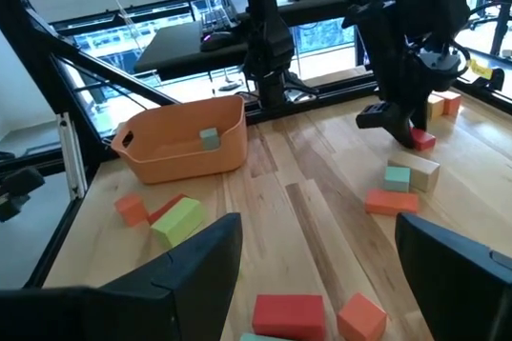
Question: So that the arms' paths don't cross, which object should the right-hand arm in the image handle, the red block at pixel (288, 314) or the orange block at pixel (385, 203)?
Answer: the orange block

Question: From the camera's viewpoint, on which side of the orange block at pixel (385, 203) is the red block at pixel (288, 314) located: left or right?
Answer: left

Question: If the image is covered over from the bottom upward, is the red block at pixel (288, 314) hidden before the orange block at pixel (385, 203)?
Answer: yes

